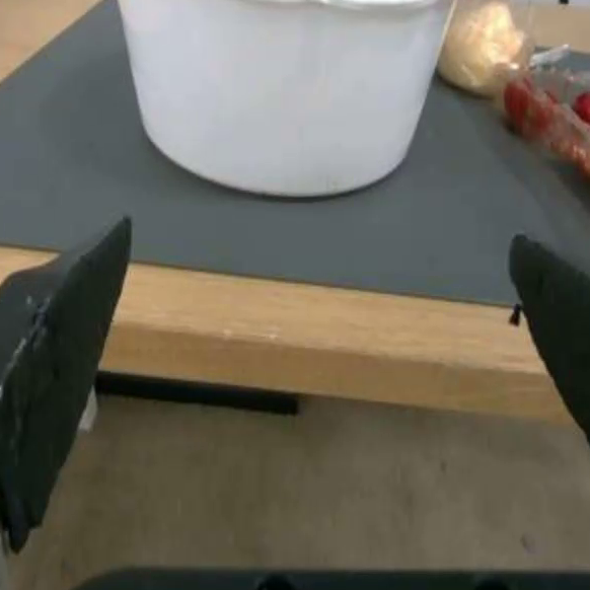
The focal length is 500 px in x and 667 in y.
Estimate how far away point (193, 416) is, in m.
1.175
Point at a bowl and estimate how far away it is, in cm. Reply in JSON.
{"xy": [281, 75], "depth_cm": 24.3}
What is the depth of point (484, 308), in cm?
23.9
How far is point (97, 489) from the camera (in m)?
1.038
